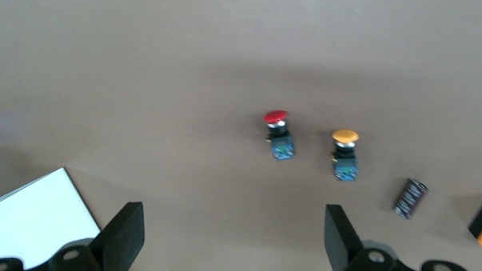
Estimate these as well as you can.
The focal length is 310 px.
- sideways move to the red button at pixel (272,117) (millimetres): right: 39
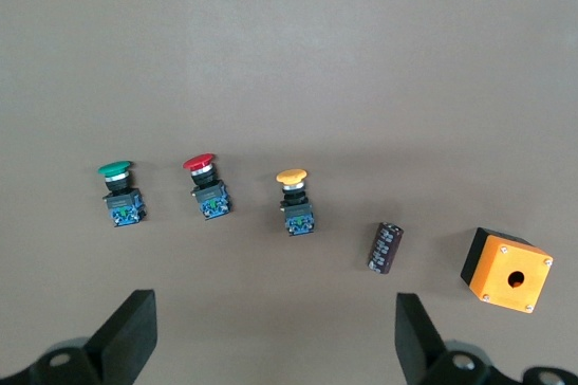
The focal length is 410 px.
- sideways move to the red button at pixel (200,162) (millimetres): left: 117
